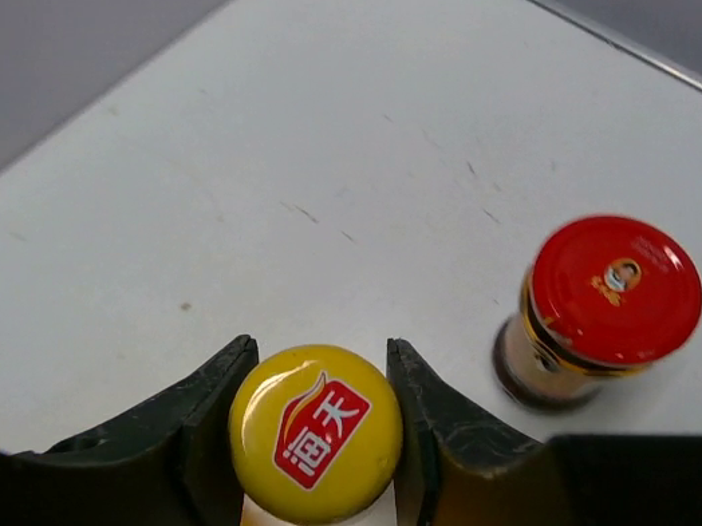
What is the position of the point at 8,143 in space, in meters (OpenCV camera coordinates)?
(-0.287, -0.100, 0.437)

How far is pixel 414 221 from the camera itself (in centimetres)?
38.5

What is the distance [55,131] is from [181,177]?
0.134 metres

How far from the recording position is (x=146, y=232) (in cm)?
40.3

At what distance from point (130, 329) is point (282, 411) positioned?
0.311 m

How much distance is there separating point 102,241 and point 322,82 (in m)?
0.221

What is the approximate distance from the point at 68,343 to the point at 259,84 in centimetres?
25.9

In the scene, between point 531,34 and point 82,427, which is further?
point 531,34

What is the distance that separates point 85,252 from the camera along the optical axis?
40.1cm

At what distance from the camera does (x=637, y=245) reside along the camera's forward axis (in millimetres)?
217

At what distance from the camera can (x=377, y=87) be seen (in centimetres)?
44.2

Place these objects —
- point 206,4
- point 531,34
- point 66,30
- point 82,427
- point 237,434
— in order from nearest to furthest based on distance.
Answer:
1. point 237,434
2. point 82,427
3. point 66,30
4. point 531,34
5. point 206,4

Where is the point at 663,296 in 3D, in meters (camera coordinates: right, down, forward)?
(0.123, 0.013, 0.207)

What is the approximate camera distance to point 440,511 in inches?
2.46

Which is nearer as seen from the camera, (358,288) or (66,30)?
(358,288)

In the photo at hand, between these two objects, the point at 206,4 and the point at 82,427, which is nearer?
the point at 82,427

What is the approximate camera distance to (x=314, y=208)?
1.307 feet

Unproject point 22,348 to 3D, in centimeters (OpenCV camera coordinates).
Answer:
(-23.9, 6.2, 37.2)

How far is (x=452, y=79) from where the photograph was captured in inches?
17.25

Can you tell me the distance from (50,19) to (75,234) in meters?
0.165

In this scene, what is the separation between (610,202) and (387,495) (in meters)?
0.253

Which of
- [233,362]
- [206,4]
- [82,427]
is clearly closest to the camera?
[233,362]

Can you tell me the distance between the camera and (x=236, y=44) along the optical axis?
48.0 cm
